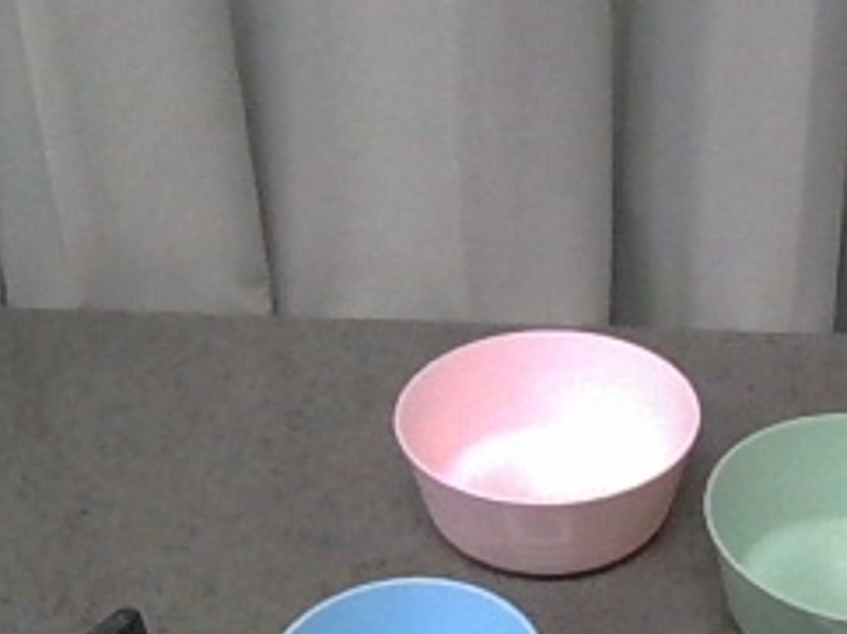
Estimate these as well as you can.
1. Across, is the pink bowl at (x=547, y=439) bigger than 200 millimeters? Return a boolean.
False
2. Depth to the pink bowl at (x=547, y=439), please. Report lengths in mm.
About 608 millimeters
